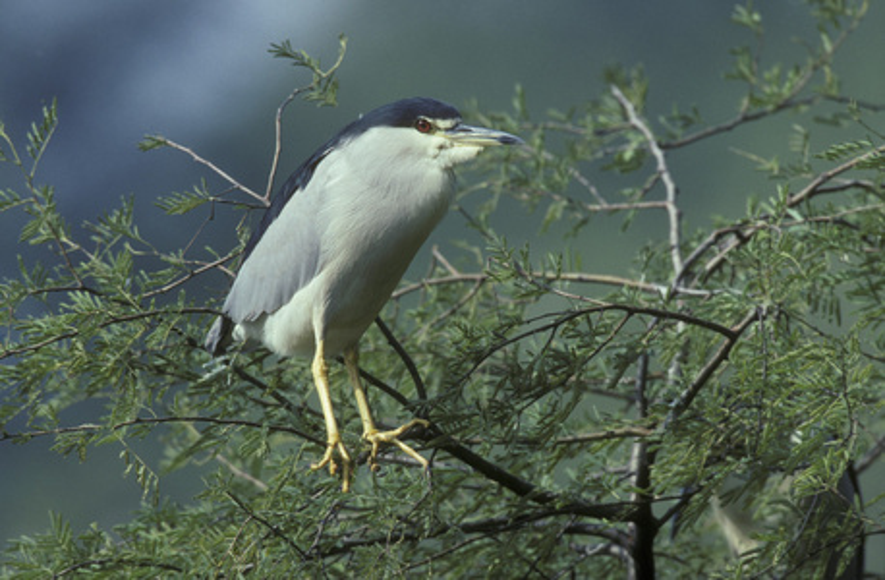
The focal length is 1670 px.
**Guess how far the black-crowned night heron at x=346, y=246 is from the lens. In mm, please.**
1467 millimetres

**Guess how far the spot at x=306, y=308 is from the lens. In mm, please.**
1498 millimetres

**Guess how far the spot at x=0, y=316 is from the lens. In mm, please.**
1402 millimetres

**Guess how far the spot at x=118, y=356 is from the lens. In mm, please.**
1377 millimetres

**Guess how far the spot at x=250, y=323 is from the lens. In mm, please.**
1568 millimetres

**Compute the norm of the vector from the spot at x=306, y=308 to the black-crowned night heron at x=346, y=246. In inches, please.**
2.9 inches

